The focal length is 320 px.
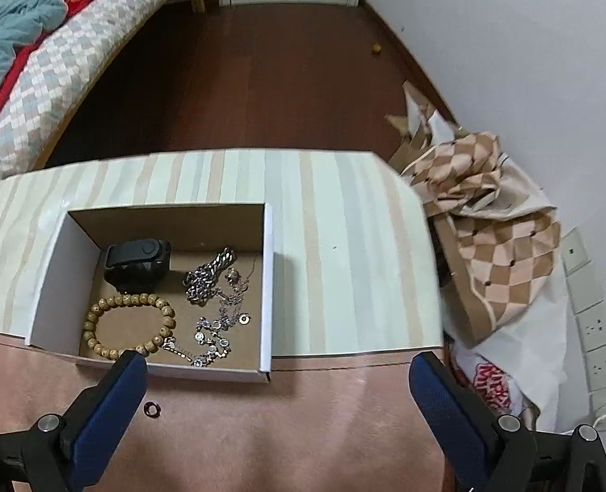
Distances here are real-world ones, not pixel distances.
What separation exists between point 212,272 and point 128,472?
0.183 metres

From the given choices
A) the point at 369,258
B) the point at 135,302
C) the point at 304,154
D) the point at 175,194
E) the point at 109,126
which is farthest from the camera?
the point at 109,126

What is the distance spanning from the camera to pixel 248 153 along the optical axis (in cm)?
34.0

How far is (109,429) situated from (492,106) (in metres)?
1.039

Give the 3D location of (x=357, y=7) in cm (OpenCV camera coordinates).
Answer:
(40.2, -161.2, 172.8)

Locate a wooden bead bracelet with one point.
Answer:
(131, 323)

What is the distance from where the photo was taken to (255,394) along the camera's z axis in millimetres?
222

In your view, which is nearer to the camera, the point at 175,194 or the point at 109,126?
the point at 175,194

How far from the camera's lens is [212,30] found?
140.5cm

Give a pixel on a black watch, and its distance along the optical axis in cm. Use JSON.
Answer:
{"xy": [138, 263], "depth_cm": 21.7}

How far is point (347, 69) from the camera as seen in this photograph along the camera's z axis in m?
1.234

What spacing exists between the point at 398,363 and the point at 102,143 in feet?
3.718

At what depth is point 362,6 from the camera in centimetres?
170.0

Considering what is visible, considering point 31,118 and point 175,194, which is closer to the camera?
point 175,194

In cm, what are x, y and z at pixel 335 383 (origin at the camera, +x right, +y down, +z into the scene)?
(2.6, 10.4, 23.1)

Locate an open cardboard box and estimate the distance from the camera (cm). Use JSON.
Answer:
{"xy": [54, 273], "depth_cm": 19.4}

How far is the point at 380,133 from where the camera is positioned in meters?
1.032

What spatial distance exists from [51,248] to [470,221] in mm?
704

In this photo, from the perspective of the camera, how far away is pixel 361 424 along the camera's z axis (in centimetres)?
21.5

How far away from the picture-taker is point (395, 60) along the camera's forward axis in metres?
1.329
